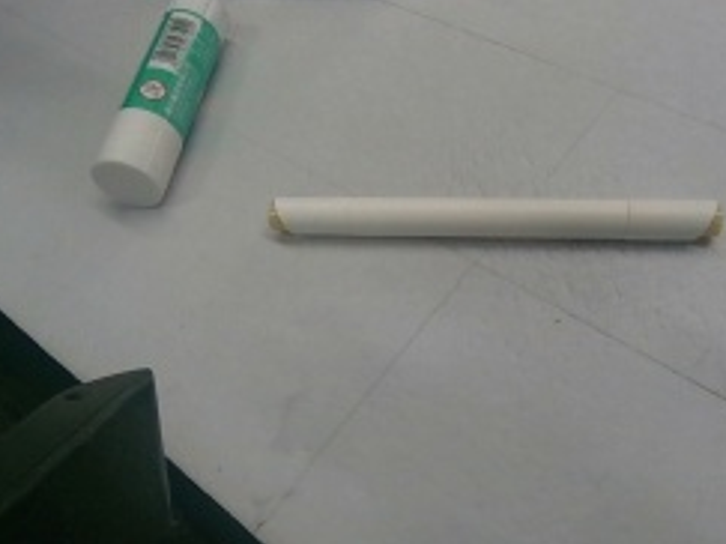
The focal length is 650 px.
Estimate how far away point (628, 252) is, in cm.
20.7
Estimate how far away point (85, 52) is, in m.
0.299
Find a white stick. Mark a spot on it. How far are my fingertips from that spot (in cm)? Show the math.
Where the fingertips would meet: at (471, 401), depth ≈ 11.2 cm
White stick: at (616, 219), depth ≈ 20.2 cm
Ahead = object depth − fingertip depth = 20.2 − 11.2 = 9.0 cm
Right of the fingertips ≈ 5.3 cm
Down from the fingertips ≈ -5.0 cm
Distance = √(ahead² + right² + down²) = √(9.0² + 5.3² + (-5.0)²) = 11.6 cm
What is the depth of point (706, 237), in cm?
20.6
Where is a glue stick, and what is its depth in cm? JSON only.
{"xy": [132, 168], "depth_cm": 22.8}
